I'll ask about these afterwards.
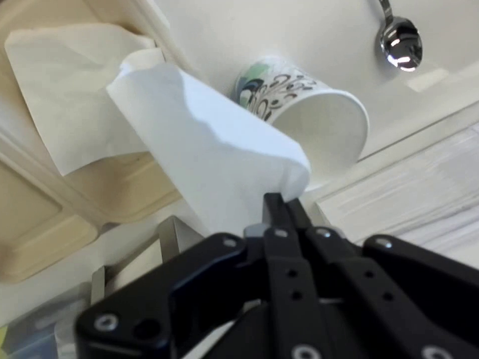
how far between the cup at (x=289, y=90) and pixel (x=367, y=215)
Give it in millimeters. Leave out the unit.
232
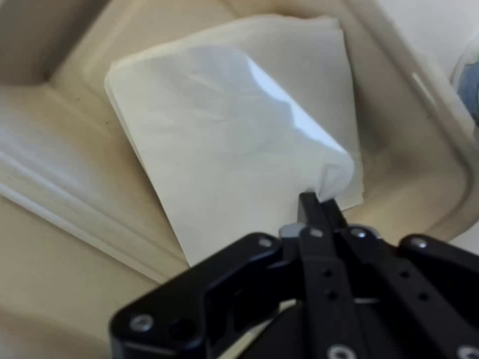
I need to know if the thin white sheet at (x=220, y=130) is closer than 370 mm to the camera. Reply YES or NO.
YES.
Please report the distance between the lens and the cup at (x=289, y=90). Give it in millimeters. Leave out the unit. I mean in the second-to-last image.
264
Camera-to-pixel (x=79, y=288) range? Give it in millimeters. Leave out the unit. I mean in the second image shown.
250
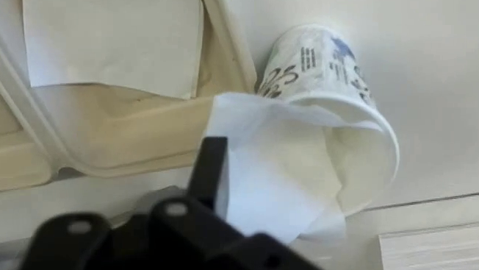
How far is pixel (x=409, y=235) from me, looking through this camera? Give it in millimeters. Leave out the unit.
461
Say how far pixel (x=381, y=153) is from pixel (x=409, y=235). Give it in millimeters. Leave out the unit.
213
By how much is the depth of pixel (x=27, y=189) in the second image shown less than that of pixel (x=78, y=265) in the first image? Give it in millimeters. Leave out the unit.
275
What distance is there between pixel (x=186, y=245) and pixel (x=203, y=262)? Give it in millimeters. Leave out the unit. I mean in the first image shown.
310
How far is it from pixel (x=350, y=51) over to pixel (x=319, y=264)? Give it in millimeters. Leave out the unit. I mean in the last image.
224
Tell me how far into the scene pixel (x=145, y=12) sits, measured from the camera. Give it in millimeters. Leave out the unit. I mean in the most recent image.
366
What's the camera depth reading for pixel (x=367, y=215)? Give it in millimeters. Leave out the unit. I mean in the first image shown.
438
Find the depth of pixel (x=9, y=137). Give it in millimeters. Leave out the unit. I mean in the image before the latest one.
170
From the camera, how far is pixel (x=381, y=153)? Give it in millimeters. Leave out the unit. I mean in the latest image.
277
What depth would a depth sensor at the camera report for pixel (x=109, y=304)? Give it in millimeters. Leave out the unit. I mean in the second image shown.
260
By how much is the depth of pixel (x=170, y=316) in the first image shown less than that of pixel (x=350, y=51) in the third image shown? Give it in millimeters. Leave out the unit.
273
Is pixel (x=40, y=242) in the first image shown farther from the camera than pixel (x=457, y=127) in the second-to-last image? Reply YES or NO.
YES.
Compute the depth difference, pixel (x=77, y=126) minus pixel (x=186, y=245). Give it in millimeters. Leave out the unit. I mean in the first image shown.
-88
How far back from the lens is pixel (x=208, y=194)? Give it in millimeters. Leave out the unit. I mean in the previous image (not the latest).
198
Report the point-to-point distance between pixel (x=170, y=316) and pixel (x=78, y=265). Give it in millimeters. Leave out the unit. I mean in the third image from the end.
400
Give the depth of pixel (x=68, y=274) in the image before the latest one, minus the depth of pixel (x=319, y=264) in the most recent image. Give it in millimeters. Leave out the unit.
-259
